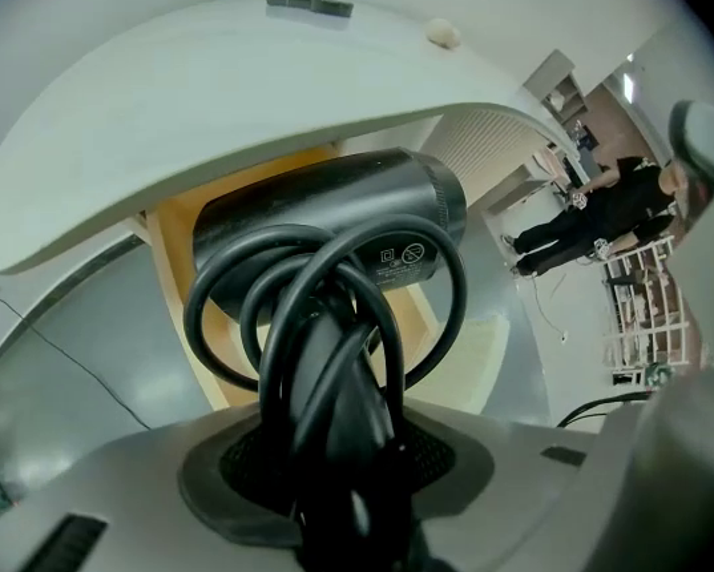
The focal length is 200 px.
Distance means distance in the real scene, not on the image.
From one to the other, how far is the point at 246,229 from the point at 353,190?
0.06 meters

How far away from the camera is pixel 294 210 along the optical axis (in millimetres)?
93

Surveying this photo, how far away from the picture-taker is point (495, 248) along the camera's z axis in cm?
116.7

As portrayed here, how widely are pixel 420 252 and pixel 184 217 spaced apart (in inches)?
11.18

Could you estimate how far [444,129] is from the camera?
0.51m

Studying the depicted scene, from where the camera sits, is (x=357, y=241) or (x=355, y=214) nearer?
(x=357, y=241)

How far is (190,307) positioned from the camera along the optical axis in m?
0.07

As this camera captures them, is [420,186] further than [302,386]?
Yes

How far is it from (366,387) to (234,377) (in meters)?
0.08

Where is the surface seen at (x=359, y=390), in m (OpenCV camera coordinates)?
(0.002, 0.041, 0.074)

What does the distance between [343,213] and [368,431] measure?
0.10 meters

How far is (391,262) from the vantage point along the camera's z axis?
0.342 feet

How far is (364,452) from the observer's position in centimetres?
6.4

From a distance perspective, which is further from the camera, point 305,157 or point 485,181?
point 485,181

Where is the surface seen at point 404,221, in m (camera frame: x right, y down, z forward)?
(0.019, -0.025, 0.077)

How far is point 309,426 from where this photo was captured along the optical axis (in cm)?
6.4

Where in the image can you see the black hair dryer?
[323,212]

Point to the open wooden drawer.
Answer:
[173, 253]

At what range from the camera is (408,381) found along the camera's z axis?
0.11 m
